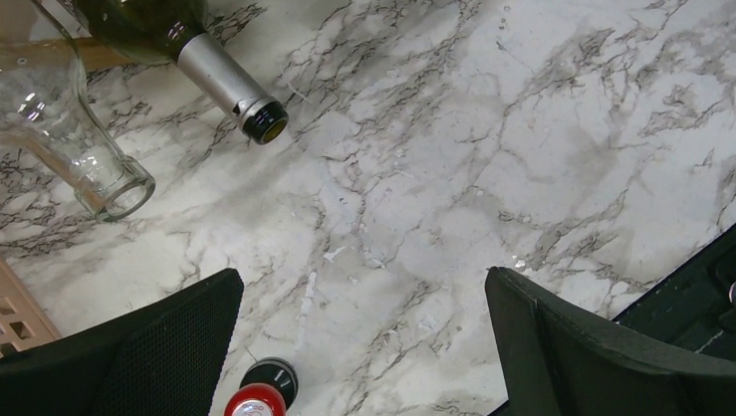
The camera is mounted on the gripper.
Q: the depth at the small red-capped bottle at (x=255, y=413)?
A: Roughly 0.250 metres
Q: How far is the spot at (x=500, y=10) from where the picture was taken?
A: Roughly 0.379 metres
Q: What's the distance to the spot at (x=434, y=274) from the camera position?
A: Roughly 0.345 metres
